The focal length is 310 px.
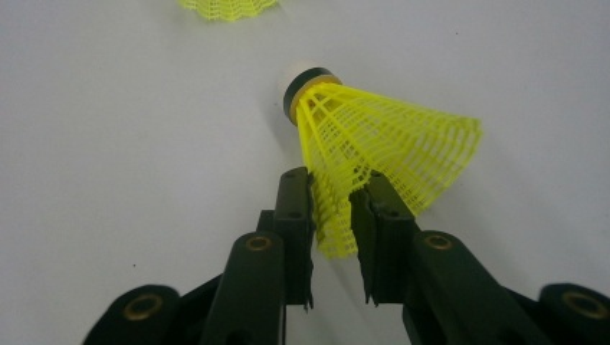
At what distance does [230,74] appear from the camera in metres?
0.158

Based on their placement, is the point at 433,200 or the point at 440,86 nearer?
the point at 433,200

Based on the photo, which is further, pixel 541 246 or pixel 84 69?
pixel 84 69

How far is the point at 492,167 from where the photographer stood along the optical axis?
0.142m

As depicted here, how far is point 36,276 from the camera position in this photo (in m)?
0.131

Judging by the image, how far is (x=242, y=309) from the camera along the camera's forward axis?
5.2 centimetres

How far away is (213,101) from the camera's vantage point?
0.504ft

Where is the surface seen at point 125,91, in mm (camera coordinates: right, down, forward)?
(-89, -41, 156)

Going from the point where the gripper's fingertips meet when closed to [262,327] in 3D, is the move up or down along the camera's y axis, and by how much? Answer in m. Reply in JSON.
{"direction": "down", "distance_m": 0.018}

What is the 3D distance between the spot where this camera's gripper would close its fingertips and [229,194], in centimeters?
5.0

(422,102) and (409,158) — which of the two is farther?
(422,102)

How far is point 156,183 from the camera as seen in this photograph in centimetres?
14.2

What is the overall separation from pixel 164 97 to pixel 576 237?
19.8 centimetres

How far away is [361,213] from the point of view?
8.6cm

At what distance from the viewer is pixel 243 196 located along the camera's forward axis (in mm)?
139

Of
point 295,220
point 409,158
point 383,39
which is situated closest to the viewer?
point 295,220

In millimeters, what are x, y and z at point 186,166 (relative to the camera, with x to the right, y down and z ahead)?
(-54, -3, 144)

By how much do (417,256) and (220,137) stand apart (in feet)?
0.356

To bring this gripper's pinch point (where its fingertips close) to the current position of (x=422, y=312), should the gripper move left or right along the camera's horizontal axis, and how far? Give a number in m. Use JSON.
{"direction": "right", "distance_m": 0.017}

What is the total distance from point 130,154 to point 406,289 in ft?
0.435

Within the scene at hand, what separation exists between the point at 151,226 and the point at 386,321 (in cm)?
10.6

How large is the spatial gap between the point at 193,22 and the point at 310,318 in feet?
0.520

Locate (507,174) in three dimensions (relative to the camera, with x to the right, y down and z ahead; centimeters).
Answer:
(9.2, 0.1, 14.1)

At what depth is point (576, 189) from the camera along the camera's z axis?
13.9 centimetres

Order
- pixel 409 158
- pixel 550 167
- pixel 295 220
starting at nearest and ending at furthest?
1. pixel 295 220
2. pixel 409 158
3. pixel 550 167

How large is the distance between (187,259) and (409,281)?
95 millimetres

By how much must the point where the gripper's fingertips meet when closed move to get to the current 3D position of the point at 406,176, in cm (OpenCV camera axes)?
(3.0, -0.5, 0.8)
